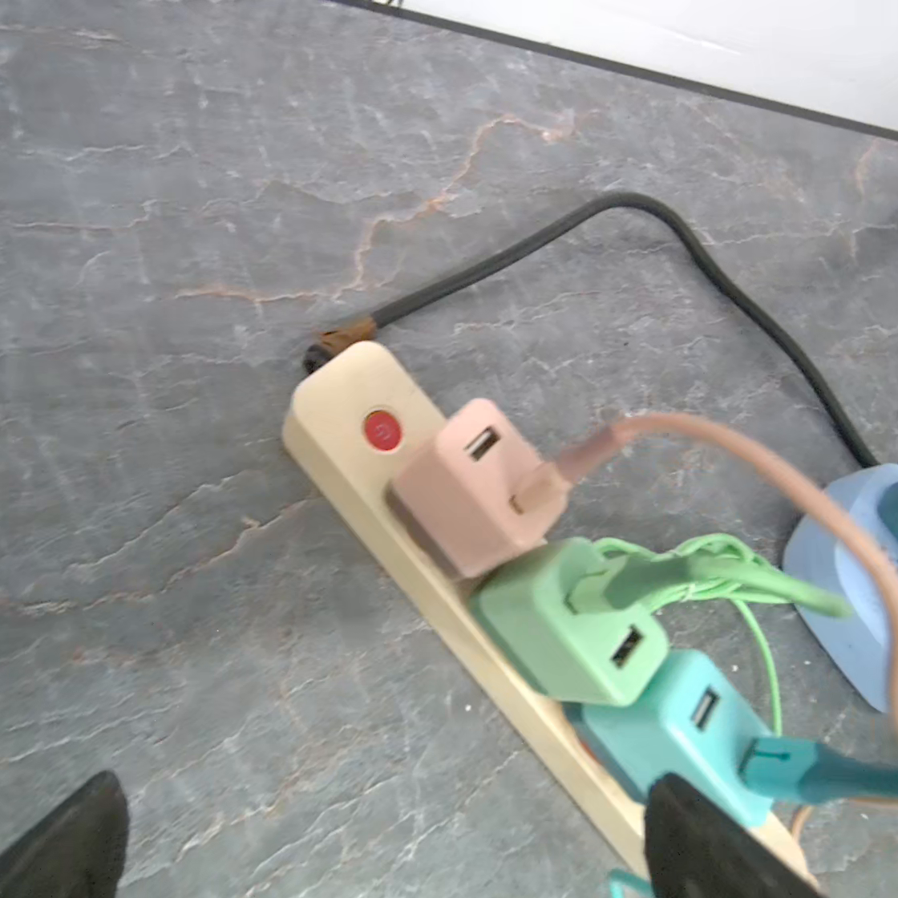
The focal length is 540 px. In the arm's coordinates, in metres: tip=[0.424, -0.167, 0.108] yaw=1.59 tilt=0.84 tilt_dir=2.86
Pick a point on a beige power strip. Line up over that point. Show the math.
Beige power strip: at (455, 610)
Spot straight below the gripper: (296, 736)
Gap right in the picture ~ 0.049 m
Gap up in the picture ~ 0.039 m
Picture right, in the arm's axes = (cos(yaw), sin(yaw)) = (cos(1.59), sin(1.59)) = (-0.019, 1.000)
Picture up, in the arm's axes = (-sin(yaw), cos(yaw)) = (-1.000, -0.019)
Move = gap right * picture right + gap up * picture up = 0.049 * (-0.019, 1.000) + 0.039 * (-1.000, -0.019) = (-0.040, 0.048) m
Goal = tip + move = (0.424, -0.167) + (-0.040, 0.048) = (0.384, -0.119) m
Length of the move = sqrt((-0.040)**2 + 0.048**2) = 0.062 m
Lined up already (within 0.02 m)? 0.062 >= 0.02, so no
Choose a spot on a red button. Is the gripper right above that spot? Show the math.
Red button: at (383, 434)
Spot straight below the gripper: (296, 736)
Gap right in the picture ~ 0.022 m
Gap up in the picture ~ 0.097 m
Picture right, in the arm's axes = (cos(yaw), sin(yaw)) = (cos(1.59), sin(1.59)) = (-0.019, 1.000)
Picture up, in the arm's axes = (-sin(yaw), cos(yaw)) = (-1.000, -0.019)
Move = gap right * picture right + gap up * picture up = 0.022 * (-0.019, 1.000) + 0.097 * (-1.000, -0.019) = (-0.097, 0.020) m
Goal = tip + move = (0.424, -0.167) + (-0.097, 0.020) = (0.327, -0.147) m
Length of the move = sqrt((-0.097)**2 + 0.020**2) = 0.099 m
Lined up (within 0.02 m)? 0.099 >= 0.02, so no
